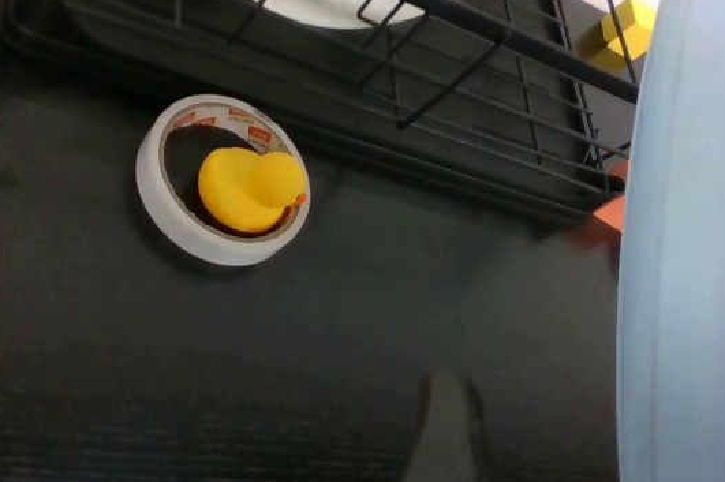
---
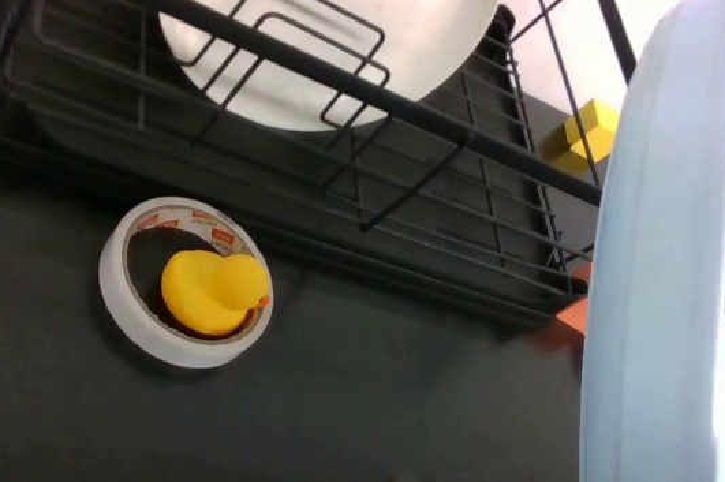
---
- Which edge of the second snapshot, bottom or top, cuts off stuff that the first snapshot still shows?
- Bottom.
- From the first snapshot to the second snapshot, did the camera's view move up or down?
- Up.
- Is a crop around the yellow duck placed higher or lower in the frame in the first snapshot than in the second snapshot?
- Higher.
